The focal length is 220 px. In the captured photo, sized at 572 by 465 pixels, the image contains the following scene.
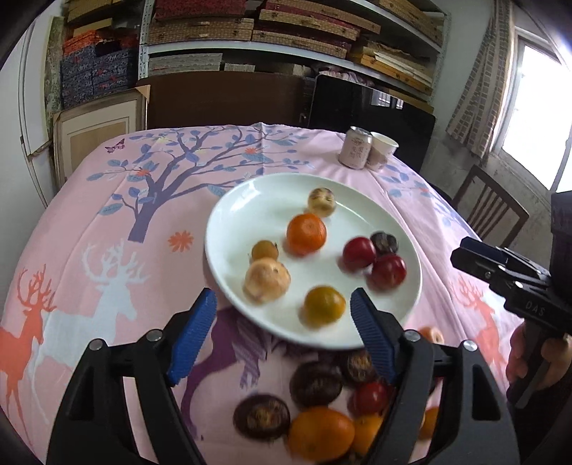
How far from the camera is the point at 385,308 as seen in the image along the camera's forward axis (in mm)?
210

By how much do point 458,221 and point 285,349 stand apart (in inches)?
18.61

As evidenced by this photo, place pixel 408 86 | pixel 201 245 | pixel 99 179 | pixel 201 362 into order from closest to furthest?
pixel 201 362 → pixel 201 245 → pixel 99 179 → pixel 408 86

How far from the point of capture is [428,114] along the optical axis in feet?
3.66

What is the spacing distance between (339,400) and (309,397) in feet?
0.12

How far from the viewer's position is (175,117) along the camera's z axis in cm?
92.4

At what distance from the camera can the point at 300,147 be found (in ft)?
1.67

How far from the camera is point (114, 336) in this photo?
0.14m

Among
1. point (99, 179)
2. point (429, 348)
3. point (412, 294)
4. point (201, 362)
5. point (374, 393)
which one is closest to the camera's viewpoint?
point (429, 348)

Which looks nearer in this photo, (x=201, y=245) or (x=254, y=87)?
(x=201, y=245)

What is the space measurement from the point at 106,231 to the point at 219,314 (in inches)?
7.68

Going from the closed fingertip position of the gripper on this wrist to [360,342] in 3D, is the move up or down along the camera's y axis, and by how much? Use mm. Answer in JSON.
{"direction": "down", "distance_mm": 52}

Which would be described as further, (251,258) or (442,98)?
(442,98)

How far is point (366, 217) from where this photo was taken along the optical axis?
1.029ft

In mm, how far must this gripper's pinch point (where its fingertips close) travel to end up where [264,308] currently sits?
64

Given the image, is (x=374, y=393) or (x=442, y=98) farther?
(x=442, y=98)

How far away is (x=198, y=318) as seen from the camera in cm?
8.9

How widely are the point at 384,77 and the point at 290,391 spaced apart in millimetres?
1581

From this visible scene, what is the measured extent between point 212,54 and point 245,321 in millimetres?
1231

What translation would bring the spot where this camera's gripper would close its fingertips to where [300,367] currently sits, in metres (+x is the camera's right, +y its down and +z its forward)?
(0.014, 0.071, 0.023)

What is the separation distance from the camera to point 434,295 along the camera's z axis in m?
0.24

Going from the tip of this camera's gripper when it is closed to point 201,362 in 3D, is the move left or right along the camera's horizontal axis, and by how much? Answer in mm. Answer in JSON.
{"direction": "left", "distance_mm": 69}

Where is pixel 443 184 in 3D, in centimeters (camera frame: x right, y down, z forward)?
(121.5, -38.8, 130.1)

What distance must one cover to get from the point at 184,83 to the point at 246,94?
33.8 cm

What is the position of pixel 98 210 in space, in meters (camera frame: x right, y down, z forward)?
(-0.278, -0.037, 0.244)

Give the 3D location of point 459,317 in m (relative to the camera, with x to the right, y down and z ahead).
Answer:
(0.246, 0.113, 0.216)

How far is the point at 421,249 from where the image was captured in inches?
12.16
